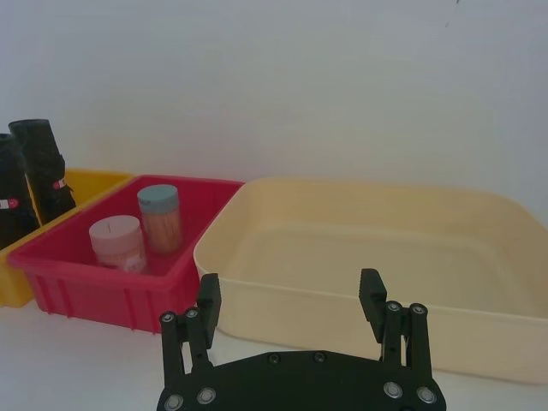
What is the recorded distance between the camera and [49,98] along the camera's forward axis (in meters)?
0.577

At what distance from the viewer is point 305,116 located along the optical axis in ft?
1.619

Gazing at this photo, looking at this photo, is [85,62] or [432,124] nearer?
[432,124]

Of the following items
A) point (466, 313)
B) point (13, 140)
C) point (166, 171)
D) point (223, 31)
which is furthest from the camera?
point (166, 171)

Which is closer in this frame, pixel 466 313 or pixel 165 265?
pixel 466 313

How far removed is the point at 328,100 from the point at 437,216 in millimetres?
222

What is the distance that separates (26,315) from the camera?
1.150 feet

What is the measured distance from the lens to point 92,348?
321mm

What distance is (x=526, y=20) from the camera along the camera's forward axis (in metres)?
0.380

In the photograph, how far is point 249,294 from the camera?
28.7 cm

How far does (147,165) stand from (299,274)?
1.132ft

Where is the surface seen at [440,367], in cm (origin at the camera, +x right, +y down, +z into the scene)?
(15.0, 14.8, 30.3)

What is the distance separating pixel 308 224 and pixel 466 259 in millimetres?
217

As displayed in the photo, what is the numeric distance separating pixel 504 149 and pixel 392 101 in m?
0.166

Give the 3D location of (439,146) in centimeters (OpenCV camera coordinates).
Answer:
(22.5, -8.1, 45.9)

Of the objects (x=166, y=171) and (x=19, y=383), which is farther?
(x=166, y=171)

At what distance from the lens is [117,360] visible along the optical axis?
311 millimetres

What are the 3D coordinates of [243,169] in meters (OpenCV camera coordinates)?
(-0.053, -0.060, 0.557)

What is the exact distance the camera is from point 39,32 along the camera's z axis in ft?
1.729

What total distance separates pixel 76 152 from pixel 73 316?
1.219 feet

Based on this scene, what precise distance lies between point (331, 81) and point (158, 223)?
0.972ft

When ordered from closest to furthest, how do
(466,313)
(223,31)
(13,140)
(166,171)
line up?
(466,313)
(13,140)
(223,31)
(166,171)

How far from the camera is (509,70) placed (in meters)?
0.405
